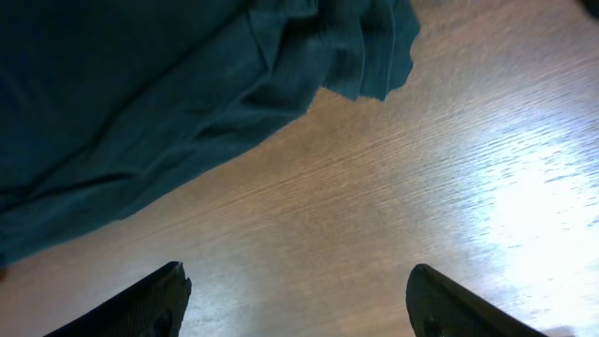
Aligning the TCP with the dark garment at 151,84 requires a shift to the left.
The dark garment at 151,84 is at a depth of 24.2 centimeters.
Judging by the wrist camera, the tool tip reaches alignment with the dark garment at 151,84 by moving up.
